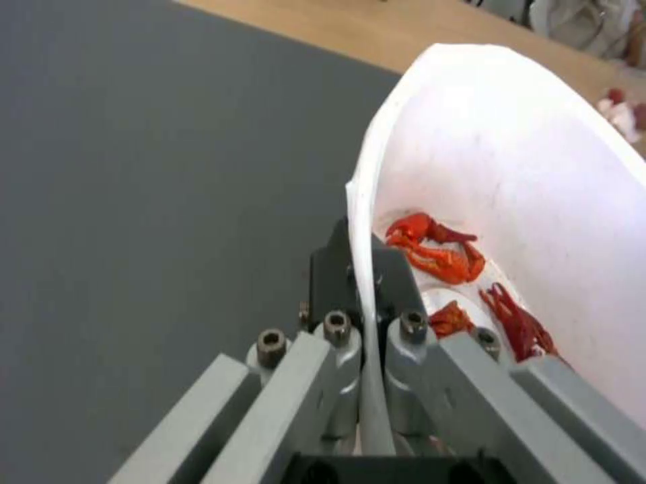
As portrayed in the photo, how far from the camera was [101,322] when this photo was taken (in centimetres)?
20.5

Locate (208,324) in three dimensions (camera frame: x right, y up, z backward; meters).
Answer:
(-0.078, -0.043, -0.227)

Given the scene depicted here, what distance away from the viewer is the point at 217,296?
237mm

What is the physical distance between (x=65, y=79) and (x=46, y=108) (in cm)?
3.0

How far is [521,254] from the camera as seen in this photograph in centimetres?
21.4

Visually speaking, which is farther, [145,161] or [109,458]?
[145,161]

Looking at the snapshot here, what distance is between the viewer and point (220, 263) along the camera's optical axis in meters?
0.249

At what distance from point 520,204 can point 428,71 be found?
0.096 metres

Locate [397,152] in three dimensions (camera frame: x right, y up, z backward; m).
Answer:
(0.044, 0.039, -0.193)

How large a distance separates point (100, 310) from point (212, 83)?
199 millimetres

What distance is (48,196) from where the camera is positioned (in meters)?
0.227

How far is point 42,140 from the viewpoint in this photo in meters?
0.244

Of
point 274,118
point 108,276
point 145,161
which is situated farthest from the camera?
point 274,118

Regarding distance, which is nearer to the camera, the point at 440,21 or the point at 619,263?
the point at 619,263

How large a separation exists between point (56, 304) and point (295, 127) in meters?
0.230

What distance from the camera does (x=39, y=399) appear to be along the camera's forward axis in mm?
179

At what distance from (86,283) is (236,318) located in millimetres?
97

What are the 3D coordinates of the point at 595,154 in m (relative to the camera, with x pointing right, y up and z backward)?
(0.155, 0.037, -0.184)

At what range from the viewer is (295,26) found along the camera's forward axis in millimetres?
432

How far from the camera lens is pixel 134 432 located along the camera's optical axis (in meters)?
0.187

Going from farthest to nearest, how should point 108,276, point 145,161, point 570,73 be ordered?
point 570,73
point 145,161
point 108,276

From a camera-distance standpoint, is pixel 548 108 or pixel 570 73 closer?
pixel 548 108

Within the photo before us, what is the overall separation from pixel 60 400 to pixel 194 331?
0.075m
